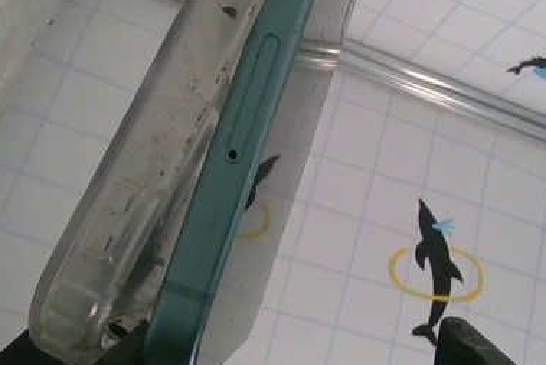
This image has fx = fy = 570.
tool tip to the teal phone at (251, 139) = 4 centimetres
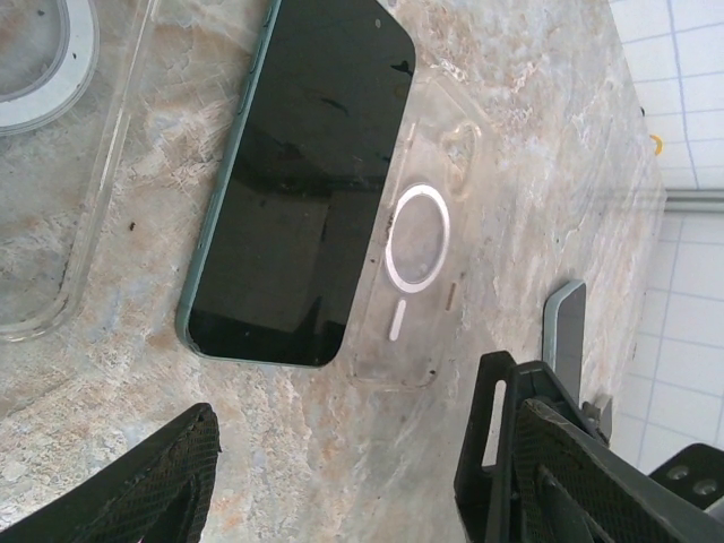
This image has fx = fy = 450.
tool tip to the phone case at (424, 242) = 15 centimetres
